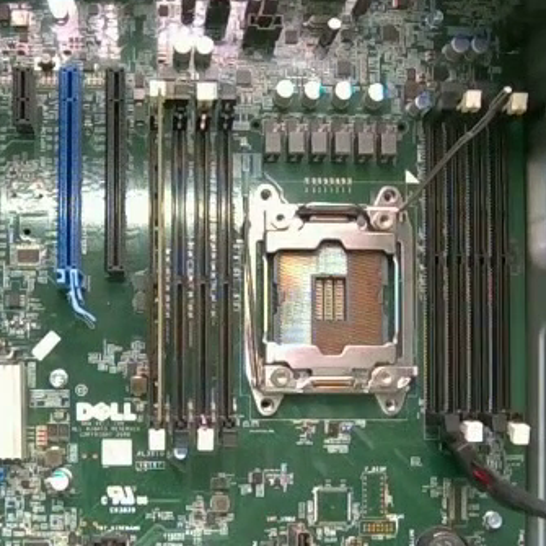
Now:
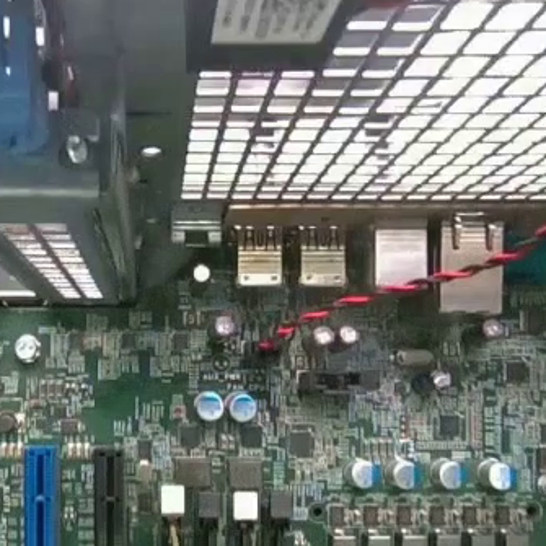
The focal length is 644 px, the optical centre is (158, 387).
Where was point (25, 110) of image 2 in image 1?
out of view
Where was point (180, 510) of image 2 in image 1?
[163, 95]
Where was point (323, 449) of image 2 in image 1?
[259, 83]
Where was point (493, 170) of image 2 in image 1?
out of view
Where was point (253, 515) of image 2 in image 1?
[210, 97]
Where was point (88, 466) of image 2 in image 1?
[101, 92]
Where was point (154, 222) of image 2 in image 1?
out of view
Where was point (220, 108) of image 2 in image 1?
out of view
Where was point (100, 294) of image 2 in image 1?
out of view
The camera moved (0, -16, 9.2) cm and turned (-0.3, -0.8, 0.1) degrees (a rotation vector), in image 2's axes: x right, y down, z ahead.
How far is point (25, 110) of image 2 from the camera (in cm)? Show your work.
Same point in image 1: out of view, so can't triangulate
Estimated depth ≈ 7.8 cm
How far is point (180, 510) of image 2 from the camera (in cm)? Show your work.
Same point in image 1: (163, 95)
Lens distortion: small
Corrected for the turn = (163, 95) rotated by (0.3, 0.8, -0.1) degrees = (172, 91)
Disparity in y = 91 - 510 = -419 px
Pixels from centre = 91 - 387 = -296 px
Depth = (focal length · move down - pixels from centre · move ahead) / disparity = (644 · (-16) - (-296) · 9.2) / (-419) = (-10304 - (-2723.2)) / (-419) = -7580.8 / (-419) = 18.1 cm
